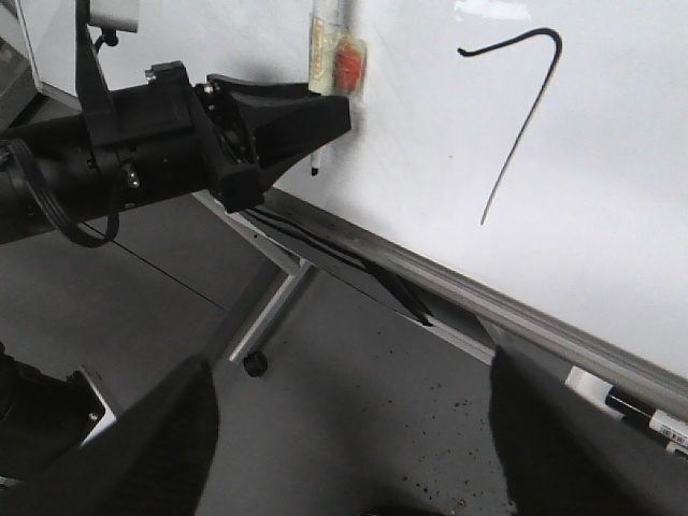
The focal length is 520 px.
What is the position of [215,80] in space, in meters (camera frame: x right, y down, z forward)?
(-0.073, -0.092, 0.291)

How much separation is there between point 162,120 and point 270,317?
121.2cm

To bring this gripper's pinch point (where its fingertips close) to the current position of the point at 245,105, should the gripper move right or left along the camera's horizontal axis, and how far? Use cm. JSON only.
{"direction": "left", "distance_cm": 5.3}

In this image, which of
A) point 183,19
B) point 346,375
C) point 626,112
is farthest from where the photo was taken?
point 346,375

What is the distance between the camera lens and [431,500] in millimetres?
1074

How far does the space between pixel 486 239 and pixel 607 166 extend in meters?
0.075

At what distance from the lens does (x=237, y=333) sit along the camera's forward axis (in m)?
1.451

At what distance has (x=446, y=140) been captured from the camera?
0.927ft

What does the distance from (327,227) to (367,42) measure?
13.4 centimetres

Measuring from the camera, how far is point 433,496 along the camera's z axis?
1.077 metres

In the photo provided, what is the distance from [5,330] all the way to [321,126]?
3.335 ft

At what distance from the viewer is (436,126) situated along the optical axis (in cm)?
28.4

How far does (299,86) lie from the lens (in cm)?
31.4

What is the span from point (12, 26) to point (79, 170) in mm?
695

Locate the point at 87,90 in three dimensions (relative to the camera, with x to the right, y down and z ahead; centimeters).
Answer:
(-12.5, -7.5, 25.5)

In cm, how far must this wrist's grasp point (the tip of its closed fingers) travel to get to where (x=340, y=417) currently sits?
119.5

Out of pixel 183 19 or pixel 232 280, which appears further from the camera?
pixel 232 280

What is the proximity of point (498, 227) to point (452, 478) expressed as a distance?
939mm

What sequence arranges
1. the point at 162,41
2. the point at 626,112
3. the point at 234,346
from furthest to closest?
1. the point at 234,346
2. the point at 162,41
3. the point at 626,112

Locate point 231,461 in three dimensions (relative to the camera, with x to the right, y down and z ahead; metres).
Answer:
(-0.296, 0.545, 1.344)

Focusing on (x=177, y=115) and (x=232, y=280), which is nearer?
(x=177, y=115)

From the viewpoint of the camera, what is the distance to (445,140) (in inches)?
11.15

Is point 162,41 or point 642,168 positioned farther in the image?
point 162,41

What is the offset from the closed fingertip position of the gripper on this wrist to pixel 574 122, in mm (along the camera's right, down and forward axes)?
(97, -86, 112)

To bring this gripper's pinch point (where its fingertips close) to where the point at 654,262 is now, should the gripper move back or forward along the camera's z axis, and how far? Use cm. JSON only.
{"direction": "forward", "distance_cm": 10.7}

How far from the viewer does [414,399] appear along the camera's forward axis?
118.6 centimetres

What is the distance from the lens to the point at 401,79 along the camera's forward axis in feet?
0.956
